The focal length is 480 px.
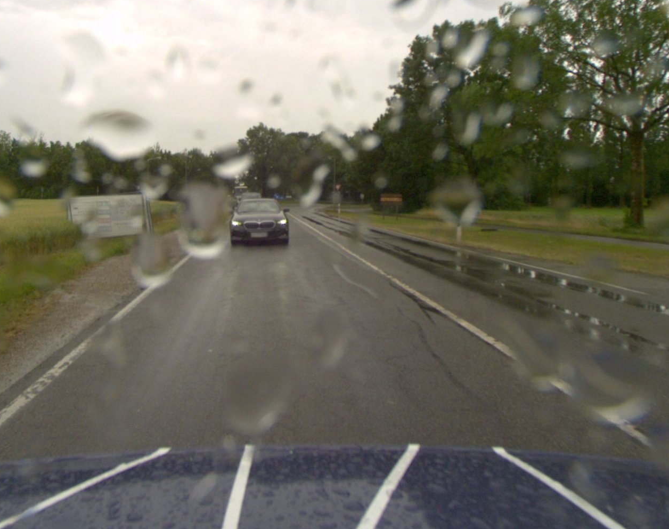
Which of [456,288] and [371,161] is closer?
[456,288]

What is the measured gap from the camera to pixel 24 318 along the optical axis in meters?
6.44

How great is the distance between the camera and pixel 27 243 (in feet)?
43.2

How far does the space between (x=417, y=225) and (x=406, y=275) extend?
18546 millimetres

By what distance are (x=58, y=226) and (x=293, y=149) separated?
61792 millimetres

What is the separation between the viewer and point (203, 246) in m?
16.0

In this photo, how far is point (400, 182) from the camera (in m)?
45.7

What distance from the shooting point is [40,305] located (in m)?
7.32

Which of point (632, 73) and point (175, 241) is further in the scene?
point (632, 73)

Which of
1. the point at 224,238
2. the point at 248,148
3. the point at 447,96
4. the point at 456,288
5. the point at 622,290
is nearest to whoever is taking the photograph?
the point at 456,288

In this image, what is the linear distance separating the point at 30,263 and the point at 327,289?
9507mm

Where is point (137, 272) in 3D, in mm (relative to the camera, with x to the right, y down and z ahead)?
(-4662, 215, 10878)

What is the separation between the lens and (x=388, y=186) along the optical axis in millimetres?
49508

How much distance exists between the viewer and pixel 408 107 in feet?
126

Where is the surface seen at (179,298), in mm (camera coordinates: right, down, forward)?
(-2590, 569, 7808)

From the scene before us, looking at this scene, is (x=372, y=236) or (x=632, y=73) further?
(x=632, y=73)

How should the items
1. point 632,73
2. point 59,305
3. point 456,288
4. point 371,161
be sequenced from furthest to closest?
point 371,161, point 632,73, point 456,288, point 59,305

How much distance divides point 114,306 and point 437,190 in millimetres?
41299

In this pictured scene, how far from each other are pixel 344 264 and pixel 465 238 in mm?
9812

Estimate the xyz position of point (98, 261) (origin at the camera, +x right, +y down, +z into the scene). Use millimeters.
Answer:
(-6499, -39, 12491)

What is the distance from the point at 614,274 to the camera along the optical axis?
12.0 meters

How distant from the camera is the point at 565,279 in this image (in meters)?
10.8

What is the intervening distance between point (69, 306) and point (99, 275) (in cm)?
351
